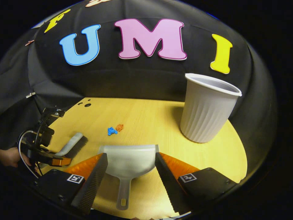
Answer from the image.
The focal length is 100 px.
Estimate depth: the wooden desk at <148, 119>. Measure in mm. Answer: 491
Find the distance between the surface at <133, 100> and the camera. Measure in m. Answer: 0.673
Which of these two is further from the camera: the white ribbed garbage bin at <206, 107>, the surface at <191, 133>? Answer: surface at <191, 133>
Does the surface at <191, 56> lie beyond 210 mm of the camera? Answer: yes
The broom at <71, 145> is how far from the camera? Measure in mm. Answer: 254
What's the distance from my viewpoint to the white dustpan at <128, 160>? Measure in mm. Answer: 278
